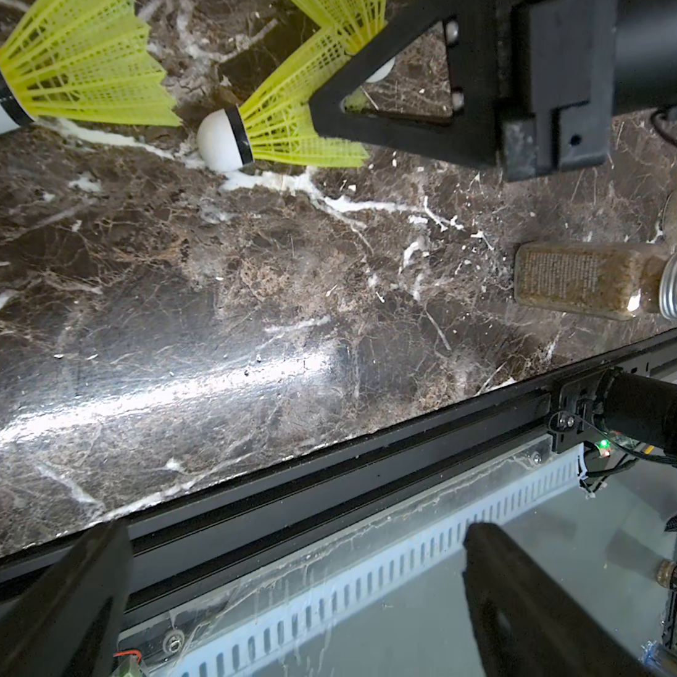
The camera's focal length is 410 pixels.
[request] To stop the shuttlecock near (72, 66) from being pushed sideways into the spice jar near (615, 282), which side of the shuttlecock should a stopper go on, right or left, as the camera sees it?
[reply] right
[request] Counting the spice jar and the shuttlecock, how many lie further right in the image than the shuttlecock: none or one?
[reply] one
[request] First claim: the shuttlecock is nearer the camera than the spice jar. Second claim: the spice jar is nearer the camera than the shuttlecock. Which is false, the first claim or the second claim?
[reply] the second claim
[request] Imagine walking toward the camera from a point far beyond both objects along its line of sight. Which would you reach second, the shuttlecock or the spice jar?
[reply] the shuttlecock
